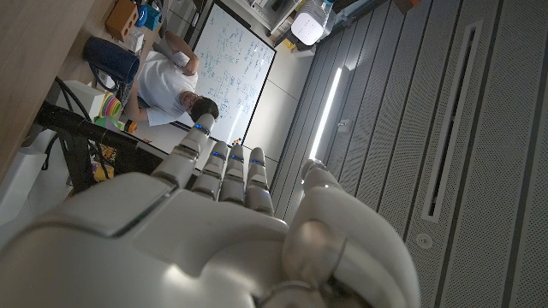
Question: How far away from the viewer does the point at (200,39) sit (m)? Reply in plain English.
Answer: Maybe 1.88 m.

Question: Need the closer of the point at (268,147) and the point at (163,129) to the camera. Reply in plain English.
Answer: It's the point at (163,129).

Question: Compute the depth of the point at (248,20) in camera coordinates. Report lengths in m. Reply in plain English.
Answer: Maybe 2.22 m.

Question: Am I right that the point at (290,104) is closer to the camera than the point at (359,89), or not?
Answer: no

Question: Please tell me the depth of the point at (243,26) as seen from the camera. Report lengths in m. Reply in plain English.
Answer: About 2.06 m from the camera.

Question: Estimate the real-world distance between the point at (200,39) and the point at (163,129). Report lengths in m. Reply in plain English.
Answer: Estimated: 0.93 m.

